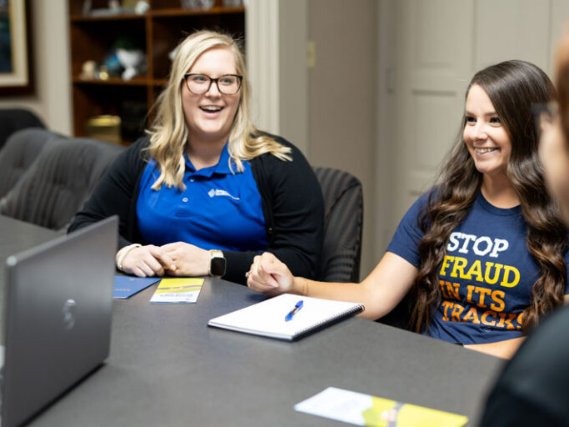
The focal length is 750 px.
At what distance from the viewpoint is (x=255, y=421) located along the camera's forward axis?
3.52 feet

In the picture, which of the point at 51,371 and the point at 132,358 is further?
the point at 132,358

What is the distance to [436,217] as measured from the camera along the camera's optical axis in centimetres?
180

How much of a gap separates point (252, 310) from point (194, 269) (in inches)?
13.4

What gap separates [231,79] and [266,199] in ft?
1.24

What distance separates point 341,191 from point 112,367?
117 centimetres

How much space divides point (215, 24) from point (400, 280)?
9.19 ft

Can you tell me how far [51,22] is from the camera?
16.3 ft

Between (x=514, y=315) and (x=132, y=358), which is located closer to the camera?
(x=132, y=358)

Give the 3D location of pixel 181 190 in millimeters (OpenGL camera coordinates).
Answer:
(-296, 66, -2149)

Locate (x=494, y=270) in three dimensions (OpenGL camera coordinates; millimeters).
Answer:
(473, -129, -1693)

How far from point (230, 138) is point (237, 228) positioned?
28 cm

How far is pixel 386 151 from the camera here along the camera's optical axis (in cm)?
396

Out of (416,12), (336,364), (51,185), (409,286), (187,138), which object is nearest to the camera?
(336,364)

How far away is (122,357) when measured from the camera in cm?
132

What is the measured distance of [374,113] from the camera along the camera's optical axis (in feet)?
13.0

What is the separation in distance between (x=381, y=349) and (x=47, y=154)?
88.8 inches

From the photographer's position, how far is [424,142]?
3.74 meters

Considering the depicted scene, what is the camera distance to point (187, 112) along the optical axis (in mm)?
2190

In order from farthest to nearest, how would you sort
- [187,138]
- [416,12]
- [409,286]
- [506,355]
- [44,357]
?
[416,12] → [187,138] → [409,286] → [506,355] → [44,357]

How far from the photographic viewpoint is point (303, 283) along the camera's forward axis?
1.73 meters

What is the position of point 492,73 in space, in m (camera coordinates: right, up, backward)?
(0.47, 0.32, -1.71)

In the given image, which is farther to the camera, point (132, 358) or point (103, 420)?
point (132, 358)
